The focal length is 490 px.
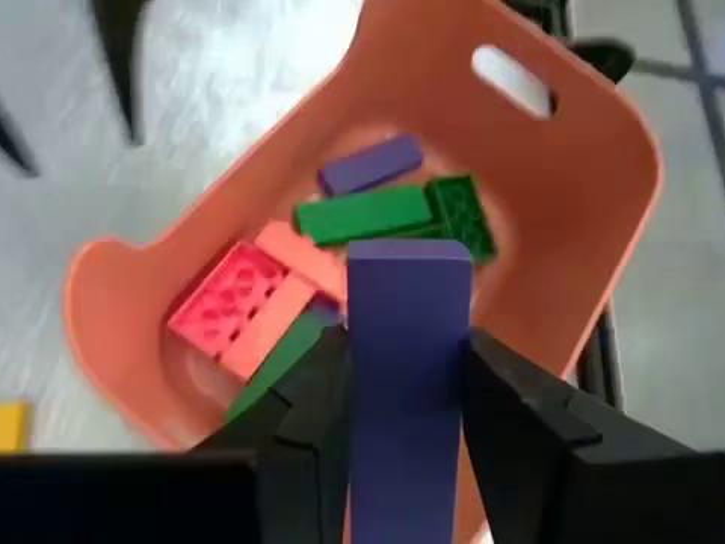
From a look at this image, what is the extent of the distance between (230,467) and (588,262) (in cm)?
25.8

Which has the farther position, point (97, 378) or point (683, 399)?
point (683, 399)

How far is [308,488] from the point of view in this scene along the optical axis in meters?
0.058

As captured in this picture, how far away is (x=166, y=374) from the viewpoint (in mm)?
270

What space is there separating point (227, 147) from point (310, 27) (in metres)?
0.135

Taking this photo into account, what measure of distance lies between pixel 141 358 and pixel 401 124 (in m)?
0.245

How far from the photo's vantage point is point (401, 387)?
0.101 meters

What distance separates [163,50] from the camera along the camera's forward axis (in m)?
0.360

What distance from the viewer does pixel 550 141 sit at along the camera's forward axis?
314mm

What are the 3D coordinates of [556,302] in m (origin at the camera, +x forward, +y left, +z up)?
(0.257, -0.100, -0.016)

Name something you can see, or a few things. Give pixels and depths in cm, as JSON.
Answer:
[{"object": "orange tub", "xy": [576, 166], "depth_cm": 30.8}]

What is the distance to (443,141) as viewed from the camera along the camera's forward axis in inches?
14.49

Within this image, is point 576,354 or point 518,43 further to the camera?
point 518,43

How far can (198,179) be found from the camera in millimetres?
331

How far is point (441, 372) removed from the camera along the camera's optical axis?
0.100 m

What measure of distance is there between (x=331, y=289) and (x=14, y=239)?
19.6 cm

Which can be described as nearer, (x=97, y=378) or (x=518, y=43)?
(x=97, y=378)

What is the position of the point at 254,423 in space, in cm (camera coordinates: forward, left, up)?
(6.5, 1.4, -2.0)
